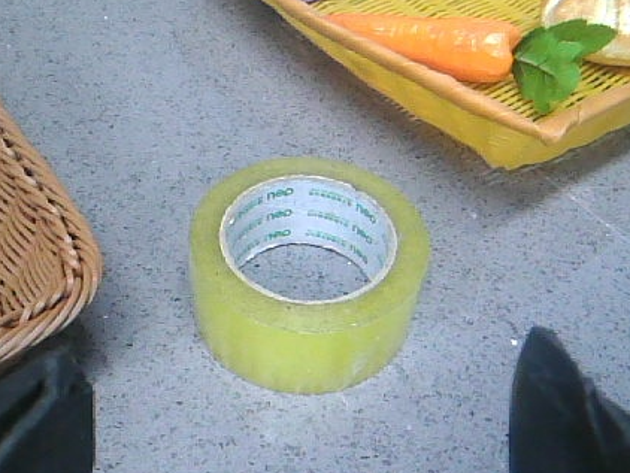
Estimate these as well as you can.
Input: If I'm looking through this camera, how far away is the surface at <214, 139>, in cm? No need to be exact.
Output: around 45 cm
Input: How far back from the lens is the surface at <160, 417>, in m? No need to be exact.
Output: around 0.32 m
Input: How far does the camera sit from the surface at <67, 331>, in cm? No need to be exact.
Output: around 35 cm
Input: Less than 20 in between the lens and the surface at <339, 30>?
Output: yes
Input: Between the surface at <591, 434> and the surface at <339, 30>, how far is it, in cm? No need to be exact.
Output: around 37 cm
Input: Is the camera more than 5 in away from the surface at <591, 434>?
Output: no
